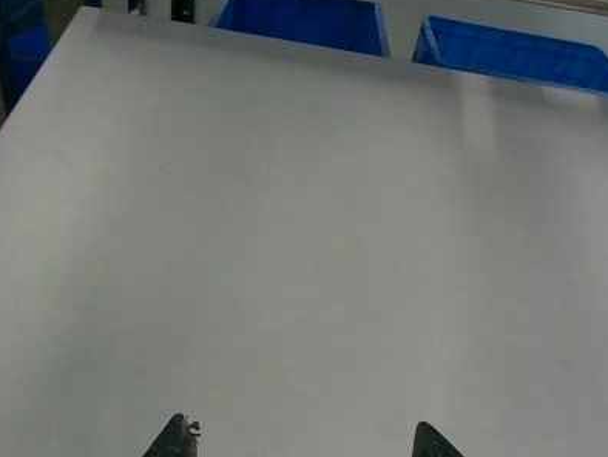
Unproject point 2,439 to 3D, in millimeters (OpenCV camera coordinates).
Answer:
(-135, 94, 257)

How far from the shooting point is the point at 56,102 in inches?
17.18

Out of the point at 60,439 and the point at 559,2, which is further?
the point at 559,2

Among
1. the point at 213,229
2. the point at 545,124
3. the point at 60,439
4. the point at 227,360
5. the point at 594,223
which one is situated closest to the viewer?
the point at 60,439

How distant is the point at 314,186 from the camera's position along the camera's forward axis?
0.420 metres

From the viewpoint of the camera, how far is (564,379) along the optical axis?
34.3 centimetres

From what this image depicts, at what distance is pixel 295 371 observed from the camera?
0.313 meters

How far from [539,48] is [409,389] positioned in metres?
1.321

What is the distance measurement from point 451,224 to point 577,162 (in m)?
0.141

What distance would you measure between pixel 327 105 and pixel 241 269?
18.6cm

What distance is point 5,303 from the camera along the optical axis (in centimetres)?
30.8

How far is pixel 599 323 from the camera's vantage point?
378 millimetres

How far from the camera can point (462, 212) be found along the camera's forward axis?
0.429m

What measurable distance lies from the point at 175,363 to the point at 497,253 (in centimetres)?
21.9

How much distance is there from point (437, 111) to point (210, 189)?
0.682 feet

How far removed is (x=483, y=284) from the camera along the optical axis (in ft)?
1.259

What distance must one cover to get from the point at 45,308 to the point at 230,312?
0.098 metres

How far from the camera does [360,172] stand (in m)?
0.440

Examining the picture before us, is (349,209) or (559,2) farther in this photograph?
(559,2)

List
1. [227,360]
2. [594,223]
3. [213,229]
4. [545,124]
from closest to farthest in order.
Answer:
1. [227,360]
2. [213,229]
3. [594,223]
4. [545,124]

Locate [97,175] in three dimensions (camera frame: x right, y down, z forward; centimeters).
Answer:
(-13.2, -3.4, 39.1)

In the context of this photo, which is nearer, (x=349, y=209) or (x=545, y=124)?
(x=349, y=209)

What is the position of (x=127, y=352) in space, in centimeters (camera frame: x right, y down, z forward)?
(-8.9, 6.3, 30.2)
